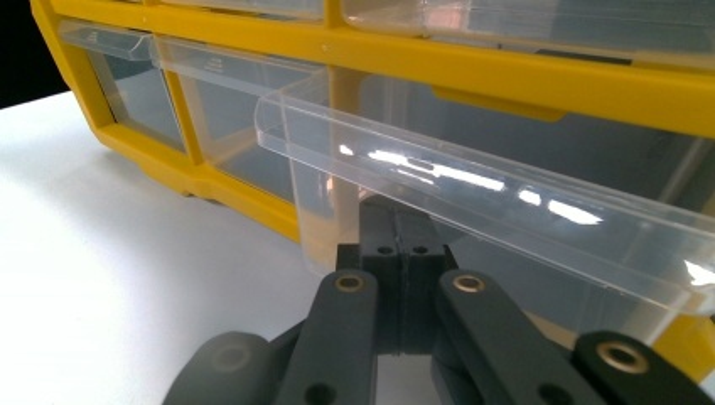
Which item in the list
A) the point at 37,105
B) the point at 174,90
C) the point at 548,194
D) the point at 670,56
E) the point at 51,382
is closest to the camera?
the point at 548,194

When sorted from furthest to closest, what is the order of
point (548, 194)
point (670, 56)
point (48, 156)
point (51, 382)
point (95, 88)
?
point (48, 156), point (95, 88), point (51, 382), point (670, 56), point (548, 194)

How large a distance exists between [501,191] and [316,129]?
0.047 metres

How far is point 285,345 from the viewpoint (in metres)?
0.065

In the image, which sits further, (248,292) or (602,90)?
(248,292)

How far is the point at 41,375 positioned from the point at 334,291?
162 mm

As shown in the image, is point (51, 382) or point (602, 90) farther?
point (51, 382)

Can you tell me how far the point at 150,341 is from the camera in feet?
0.542

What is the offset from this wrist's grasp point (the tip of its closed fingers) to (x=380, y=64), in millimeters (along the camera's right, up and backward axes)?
(-1, 52, -9)

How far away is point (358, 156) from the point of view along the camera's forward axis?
89mm

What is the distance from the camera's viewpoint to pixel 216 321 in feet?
0.569

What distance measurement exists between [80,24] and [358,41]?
223 mm

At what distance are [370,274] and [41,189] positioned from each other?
304mm

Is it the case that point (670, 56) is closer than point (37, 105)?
Yes

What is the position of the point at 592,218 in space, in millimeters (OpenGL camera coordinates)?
(39, -3, -60)

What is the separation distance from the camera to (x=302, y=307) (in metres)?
0.180

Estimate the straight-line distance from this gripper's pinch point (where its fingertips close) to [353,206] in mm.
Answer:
17

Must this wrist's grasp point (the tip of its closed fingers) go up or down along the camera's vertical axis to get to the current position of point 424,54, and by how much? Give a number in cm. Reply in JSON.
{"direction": "up", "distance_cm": 5.1}

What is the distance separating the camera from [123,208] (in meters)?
0.247

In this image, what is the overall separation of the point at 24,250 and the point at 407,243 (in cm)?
24.6

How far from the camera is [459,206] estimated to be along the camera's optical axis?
0.077 m

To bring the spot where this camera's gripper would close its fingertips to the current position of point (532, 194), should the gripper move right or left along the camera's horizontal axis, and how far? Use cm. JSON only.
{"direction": "right", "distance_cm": 2.3}

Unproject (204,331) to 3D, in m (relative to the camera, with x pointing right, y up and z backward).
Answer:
(-0.070, -0.060, -0.169)

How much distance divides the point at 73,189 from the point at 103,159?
0.046m

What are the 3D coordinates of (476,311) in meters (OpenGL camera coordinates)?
(0.021, -0.019, -0.063)

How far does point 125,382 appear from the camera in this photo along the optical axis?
0.150 m

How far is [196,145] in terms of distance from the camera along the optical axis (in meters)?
0.234
